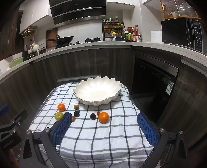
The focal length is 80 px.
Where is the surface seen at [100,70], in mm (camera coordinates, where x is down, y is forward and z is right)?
(-216, 898, -51)

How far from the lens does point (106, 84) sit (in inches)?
22.14

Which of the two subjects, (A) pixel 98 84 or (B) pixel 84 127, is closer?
(B) pixel 84 127

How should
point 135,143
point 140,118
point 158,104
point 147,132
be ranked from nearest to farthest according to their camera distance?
point 147,132 → point 140,118 → point 135,143 → point 158,104

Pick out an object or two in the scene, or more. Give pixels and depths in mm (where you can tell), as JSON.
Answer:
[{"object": "checked cloth", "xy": [103, 139], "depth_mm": 244}, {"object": "white scalloped bowl", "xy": [97, 92], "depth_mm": 521}, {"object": "built-in dishwasher", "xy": [154, 80], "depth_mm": 523}, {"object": "microwave", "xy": [182, 34]}, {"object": "green apple", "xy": [59, 116], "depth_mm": 301}]

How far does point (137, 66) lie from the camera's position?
2.534 feet

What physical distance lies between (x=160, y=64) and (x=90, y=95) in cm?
50.6

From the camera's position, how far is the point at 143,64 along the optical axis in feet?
2.096

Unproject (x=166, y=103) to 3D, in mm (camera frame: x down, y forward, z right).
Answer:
(93, 391, 401)

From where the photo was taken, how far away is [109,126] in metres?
0.296

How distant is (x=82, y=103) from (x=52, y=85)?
2.605ft

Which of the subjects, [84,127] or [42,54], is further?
[42,54]

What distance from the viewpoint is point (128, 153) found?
0.191 m

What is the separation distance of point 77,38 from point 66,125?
1443mm

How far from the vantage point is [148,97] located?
63.2 cm

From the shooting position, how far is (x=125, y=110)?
1.188 ft

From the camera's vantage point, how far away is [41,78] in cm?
84.9

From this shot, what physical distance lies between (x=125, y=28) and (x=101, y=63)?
79.9cm
